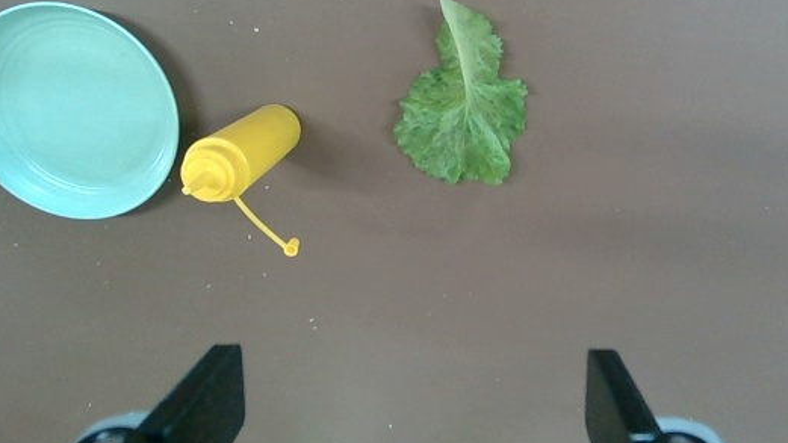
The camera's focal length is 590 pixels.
**To separate the yellow squeeze bottle @ <244, 151> from the green lettuce leaf @ <465, 102> by inserting the gripper between them, on which side of the yellow squeeze bottle @ <244, 151> does it enter in the image, right or left?**
right

**From the camera's view, does putting your hand on the right side of the green lettuce leaf @ <465, 102> and pushing move the green lettuce leaf @ <465, 102> toward the yellow squeeze bottle @ <244, 151>?**
yes

